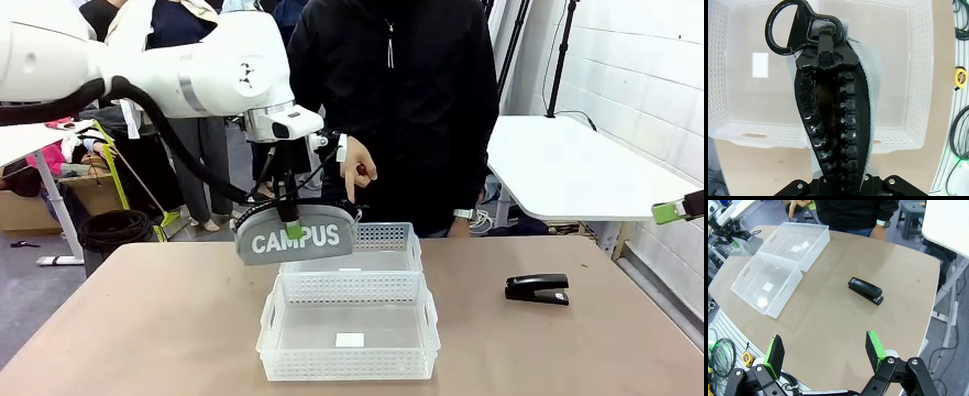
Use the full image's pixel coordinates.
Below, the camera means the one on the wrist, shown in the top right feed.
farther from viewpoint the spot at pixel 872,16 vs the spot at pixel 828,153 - the spot at pixel 872,16
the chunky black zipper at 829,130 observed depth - 0.10 m
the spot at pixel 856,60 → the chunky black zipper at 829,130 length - 0.04 m
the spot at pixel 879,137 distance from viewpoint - 0.32 m
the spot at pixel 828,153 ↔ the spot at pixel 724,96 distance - 0.33 m
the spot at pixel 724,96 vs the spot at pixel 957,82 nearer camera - the spot at pixel 724,96
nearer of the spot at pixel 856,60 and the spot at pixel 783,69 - the spot at pixel 856,60
